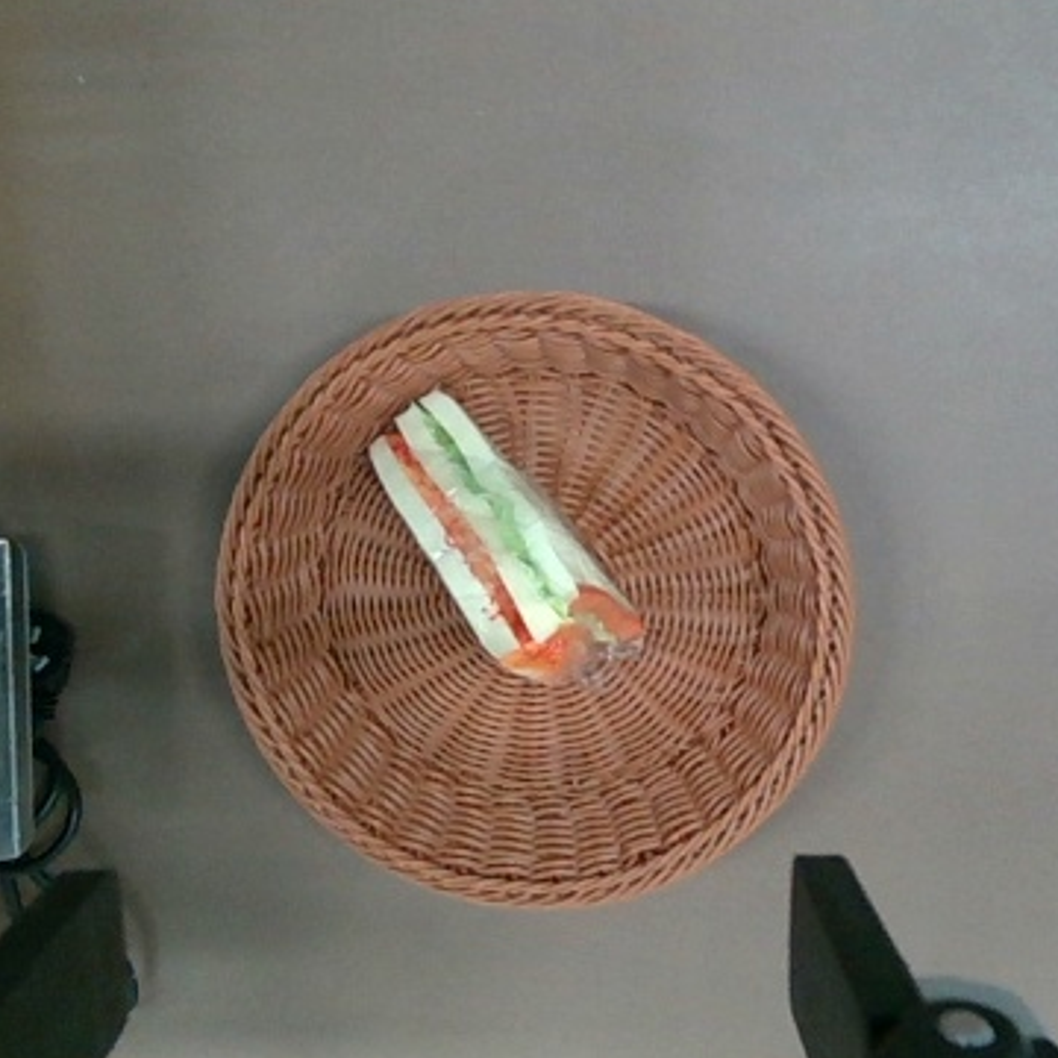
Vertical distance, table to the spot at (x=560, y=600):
5.1 in
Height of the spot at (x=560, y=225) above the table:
0.0 in
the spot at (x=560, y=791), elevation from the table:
0.6 in
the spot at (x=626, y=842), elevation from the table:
1.6 in
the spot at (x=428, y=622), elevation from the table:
0.6 in
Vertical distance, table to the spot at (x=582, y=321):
2.2 in
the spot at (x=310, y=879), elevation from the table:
0.0 in
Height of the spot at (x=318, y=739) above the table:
1.6 in
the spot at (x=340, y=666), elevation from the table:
0.6 in
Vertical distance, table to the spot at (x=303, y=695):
1.5 in
